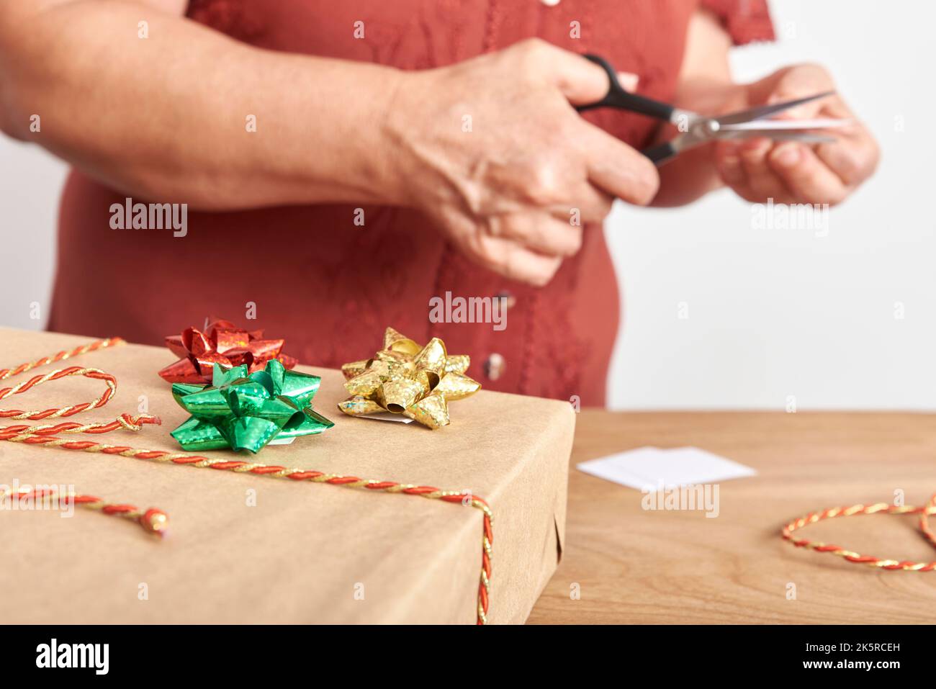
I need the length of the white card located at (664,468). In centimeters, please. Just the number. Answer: 9.1
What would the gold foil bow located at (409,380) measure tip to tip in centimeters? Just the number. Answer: 5.6
